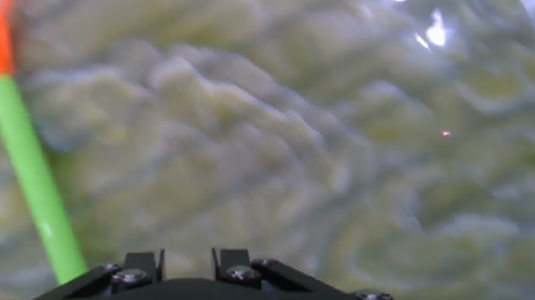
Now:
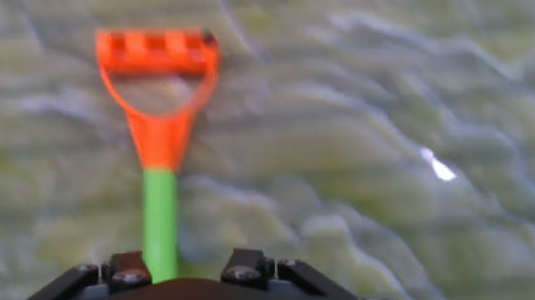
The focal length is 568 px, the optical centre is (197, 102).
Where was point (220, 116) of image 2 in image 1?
[38, 9]
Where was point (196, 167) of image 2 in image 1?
[34, 65]
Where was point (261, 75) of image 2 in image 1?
out of view
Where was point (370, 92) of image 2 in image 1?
out of view
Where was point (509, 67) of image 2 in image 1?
out of view
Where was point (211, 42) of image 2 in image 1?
out of view
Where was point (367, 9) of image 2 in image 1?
out of view
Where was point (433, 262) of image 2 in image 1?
[278, 65]
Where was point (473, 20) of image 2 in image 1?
out of view
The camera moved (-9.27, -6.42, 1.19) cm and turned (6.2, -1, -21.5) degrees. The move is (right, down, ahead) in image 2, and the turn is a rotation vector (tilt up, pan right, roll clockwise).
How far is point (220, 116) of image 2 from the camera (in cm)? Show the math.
In image 1: (38, 9)
Lens distortion: small
Corrected for the turn = (38, 9) rotated by (-6.2, 1, 21.5) degrees = (84, 21)
Shift in x = 84 - 220 = -136 px
Pixels from centre = 84 - 197 = -113 px
Depth = (focal length * move right - pixels from centre * move ahead) / shift = (568 * (-9.27) - (-113) * 1.19) / (-136) = (-5265.36 - (-134.47)) / (-136) = -5130.89 / (-136) = 37.7 cm
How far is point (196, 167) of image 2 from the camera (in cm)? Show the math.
In image 1: (34, 65)
Lens distortion: small
Corrected for the turn = (34, 65) rotated by (-6.2, 1, 21.5) degrees = (59, 70)
Shift in x = 59 - 196 = -137 px
Pixels from centre = 59 - 197 = -138 px
Depth = (focal length * move right - pixels from centre * move ahead) / shift = (568 * (-9.27) - (-138) * 1.19) / (-137) = (-5265.36 - (-164.22)) / (-137) = -5101.14 / (-137) = 37.2 cm
